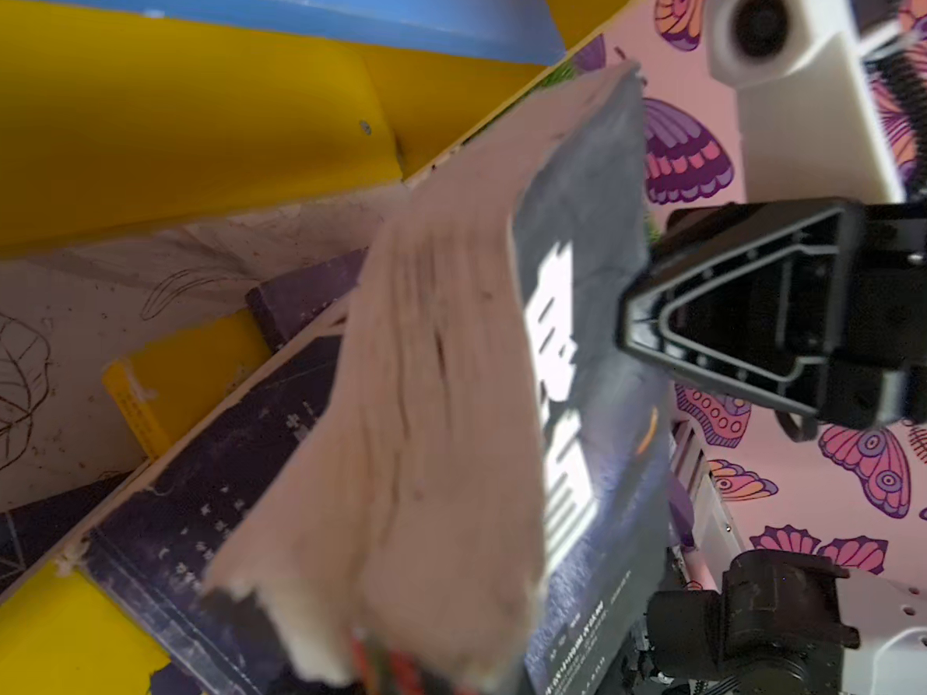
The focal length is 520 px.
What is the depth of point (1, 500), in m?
0.183
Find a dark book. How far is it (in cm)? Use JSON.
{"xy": [285, 303], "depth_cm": 23.6}
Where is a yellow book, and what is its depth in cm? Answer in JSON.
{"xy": [166, 384], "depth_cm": 18.8}
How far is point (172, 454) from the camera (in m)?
0.170
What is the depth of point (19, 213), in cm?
20.4
